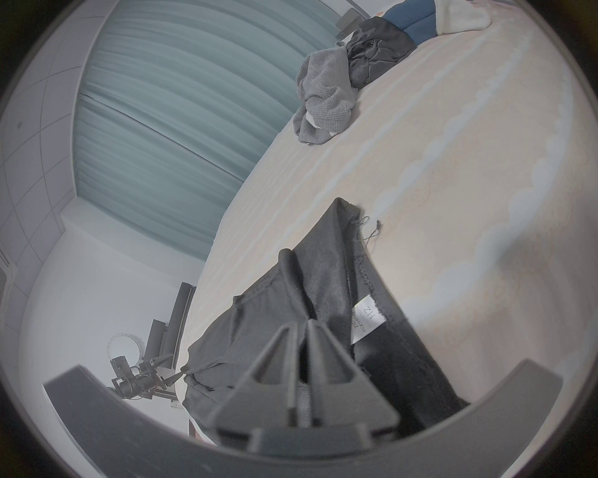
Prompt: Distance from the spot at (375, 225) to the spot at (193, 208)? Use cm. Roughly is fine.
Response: The distance is about 202 centimeters.

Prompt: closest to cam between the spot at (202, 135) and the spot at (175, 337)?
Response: Should be the spot at (202, 135).

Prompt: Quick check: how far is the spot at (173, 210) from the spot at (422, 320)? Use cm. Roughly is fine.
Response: 225 centimeters or so.

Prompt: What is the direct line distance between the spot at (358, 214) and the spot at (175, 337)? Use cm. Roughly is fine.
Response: 246 centimeters or so.

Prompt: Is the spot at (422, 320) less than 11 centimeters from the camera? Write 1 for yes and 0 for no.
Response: 1

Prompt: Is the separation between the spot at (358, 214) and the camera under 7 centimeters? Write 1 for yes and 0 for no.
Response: 0

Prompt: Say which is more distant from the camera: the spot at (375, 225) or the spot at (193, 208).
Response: It's the spot at (193, 208).

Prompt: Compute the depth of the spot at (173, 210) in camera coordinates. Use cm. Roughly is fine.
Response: I'd say 163 centimeters.

